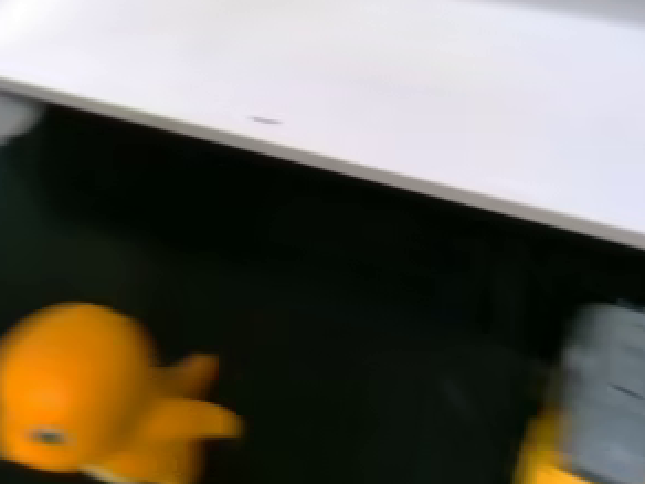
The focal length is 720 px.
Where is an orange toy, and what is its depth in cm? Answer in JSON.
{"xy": [96, 412], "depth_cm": 28.1}
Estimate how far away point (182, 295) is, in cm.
44.0
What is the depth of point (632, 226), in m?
0.320
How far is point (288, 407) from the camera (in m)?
0.392
